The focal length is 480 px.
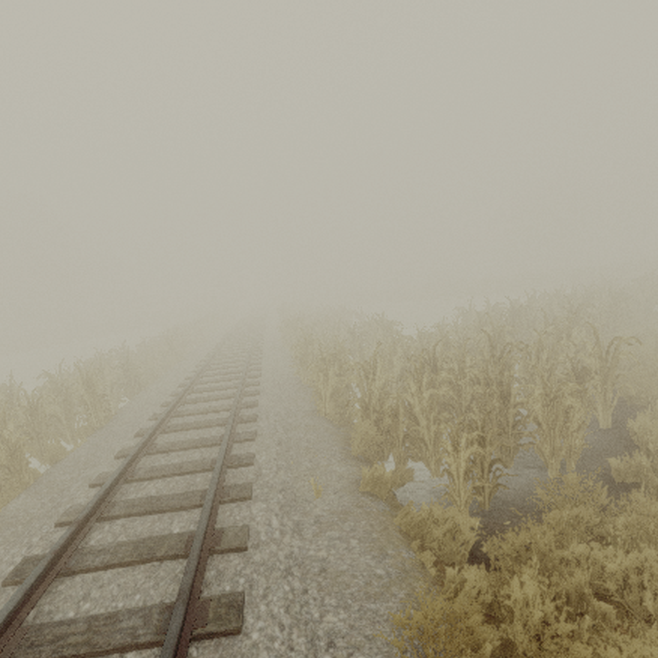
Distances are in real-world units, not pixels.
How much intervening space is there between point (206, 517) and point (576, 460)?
578 cm

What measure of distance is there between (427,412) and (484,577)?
355 centimetres

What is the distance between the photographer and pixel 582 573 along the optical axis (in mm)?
4417

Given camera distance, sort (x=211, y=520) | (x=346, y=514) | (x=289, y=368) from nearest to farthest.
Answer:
(x=211, y=520) < (x=346, y=514) < (x=289, y=368)

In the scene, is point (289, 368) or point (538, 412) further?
point (289, 368)

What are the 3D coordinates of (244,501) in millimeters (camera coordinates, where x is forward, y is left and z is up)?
(5995, 1108, -2249)

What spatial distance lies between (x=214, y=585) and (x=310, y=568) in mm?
969

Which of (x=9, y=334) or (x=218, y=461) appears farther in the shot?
(x=9, y=334)

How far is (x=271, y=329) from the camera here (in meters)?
30.8

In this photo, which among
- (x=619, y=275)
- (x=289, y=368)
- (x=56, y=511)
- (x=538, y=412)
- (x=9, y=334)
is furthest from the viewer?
(x=9, y=334)

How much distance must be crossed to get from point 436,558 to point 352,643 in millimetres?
1855

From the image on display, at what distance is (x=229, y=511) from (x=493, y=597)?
3132mm

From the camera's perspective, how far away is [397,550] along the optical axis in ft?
16.5

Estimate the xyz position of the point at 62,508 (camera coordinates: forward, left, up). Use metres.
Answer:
(6.28, 3.70, -2.50)

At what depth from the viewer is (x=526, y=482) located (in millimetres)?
7337

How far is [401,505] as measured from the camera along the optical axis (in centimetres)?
691

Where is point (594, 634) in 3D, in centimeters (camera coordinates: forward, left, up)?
(408, -231, -269)

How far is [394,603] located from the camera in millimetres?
4063

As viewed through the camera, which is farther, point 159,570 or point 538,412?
point 538,412

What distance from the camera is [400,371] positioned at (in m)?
12.7

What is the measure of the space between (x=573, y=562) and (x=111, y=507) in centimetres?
547

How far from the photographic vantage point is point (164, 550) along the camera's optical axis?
4.85 meters
